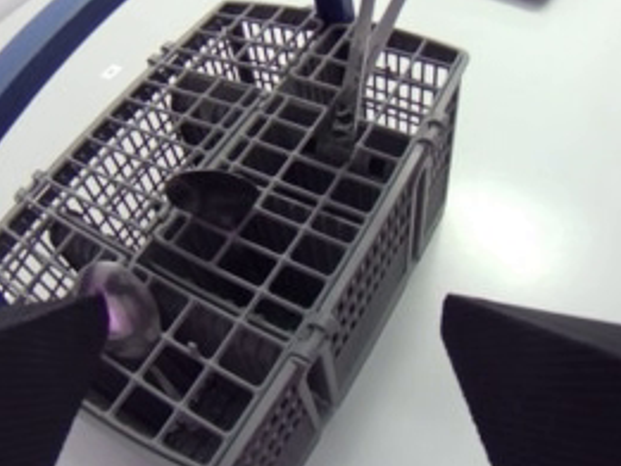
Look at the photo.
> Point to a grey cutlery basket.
(253, 241)
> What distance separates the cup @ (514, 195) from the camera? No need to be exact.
not visible
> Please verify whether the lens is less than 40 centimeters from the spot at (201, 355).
yes
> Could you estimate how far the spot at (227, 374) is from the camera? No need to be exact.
around 17 centimeters
